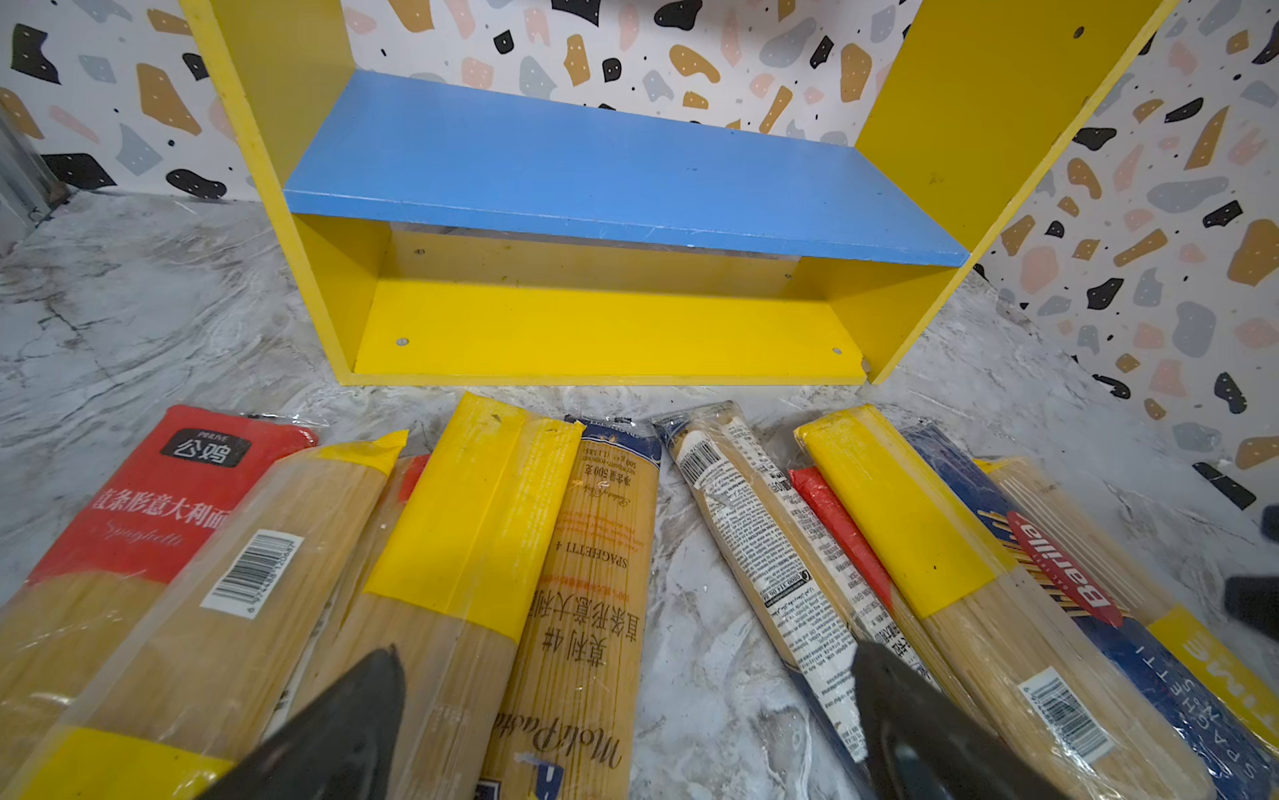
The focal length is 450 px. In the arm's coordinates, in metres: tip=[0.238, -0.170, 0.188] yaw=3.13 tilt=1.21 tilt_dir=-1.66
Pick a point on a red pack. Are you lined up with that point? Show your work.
Red pack: pixel (206, 454)
Going straight down, the gripper lands at: (561, 774)
Error right in the image: about -0.223 m
Error up in the image: about 0.143 m
Image right, in the arm's axes = (cos(yaw), sin(yaw)) = (cos(3.13), sin(3.13)) = (-1.000, 0.012)
Image up, in the arm's axes = (-sin(yaw), cos(yaw)) = (-0.012, -1.000)
Move = error right * image right + error up * image up = -0.223 * (-1.000, 0.012) + 0.143 * (-0.012, -1.000) = (0.221, -0.146) m
New position = tip + move = (0.238, -0.170) + (0.221, -0.146) = (0.459, -0.316) m
Distance to move = sqrt(0.221^2 + (-0.146)^2) = 0.265 m
Lined up (within 0.02 m)? 0.265 >= 0.02, so no
